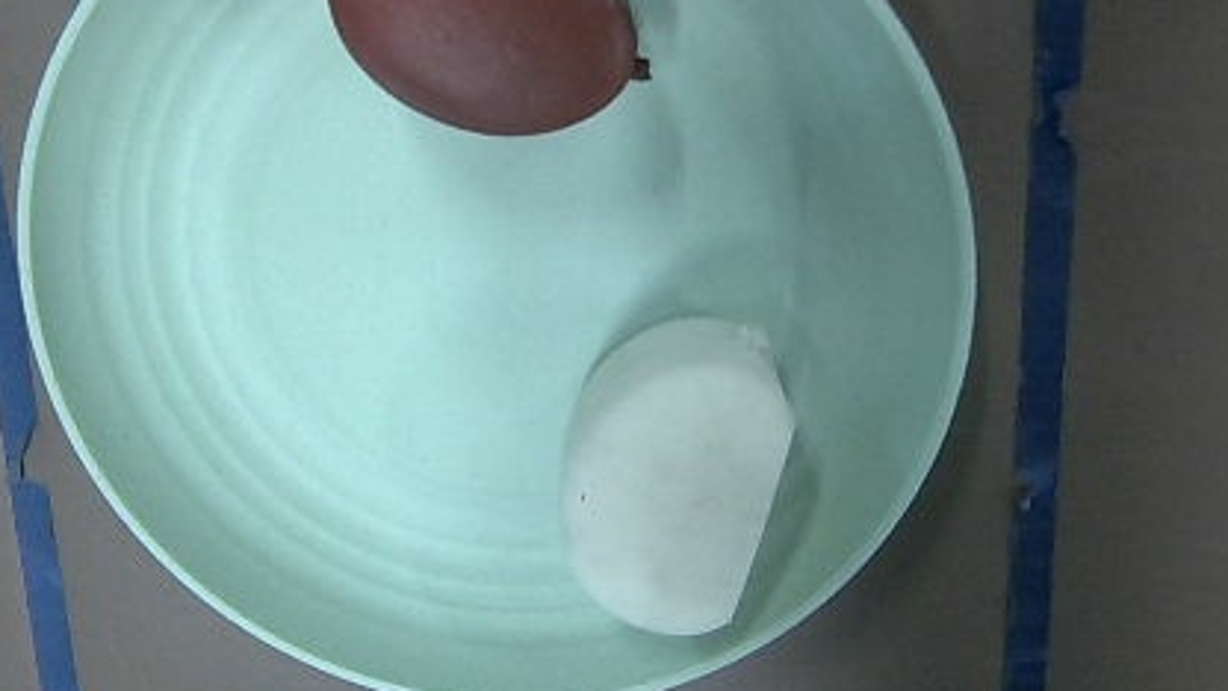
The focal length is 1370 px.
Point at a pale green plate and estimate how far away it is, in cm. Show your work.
Location: (329, 311)
Endpoints: (22, 249), (972, 249)
Apparent span = 972 − 22 = 950 px
Real span ≈ 19.8 cm
Depth = focal length × real span ÷ apparent span = 1370 × 19.8 ÷ 950 = 28.6 cm
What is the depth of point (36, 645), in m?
0.351
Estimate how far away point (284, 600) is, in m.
0.317
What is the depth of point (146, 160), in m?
0.301
